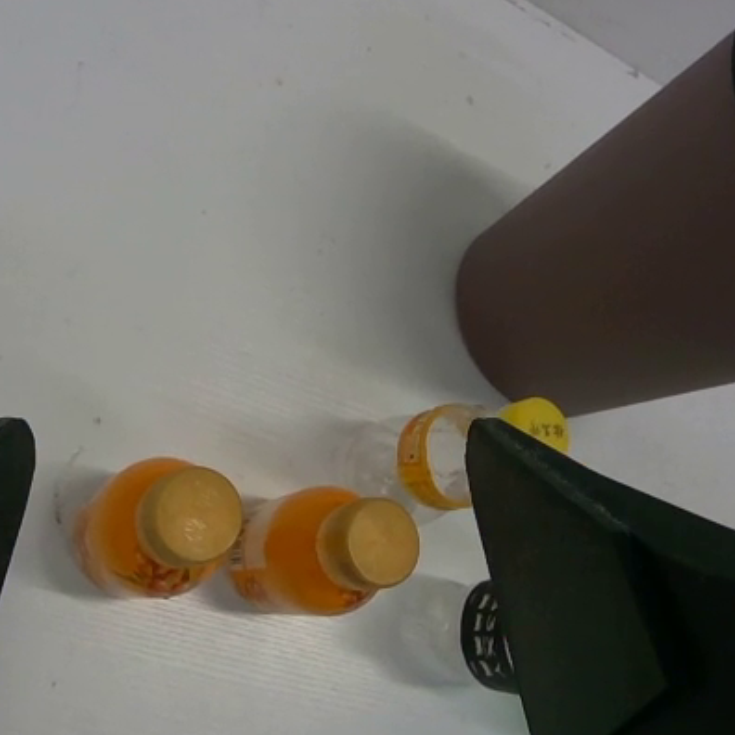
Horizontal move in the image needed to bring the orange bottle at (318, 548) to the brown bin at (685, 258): right.
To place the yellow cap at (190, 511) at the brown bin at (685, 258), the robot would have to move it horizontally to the right in the image.
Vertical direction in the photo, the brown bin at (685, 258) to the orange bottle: down.
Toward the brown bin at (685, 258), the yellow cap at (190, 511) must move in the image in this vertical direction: up.
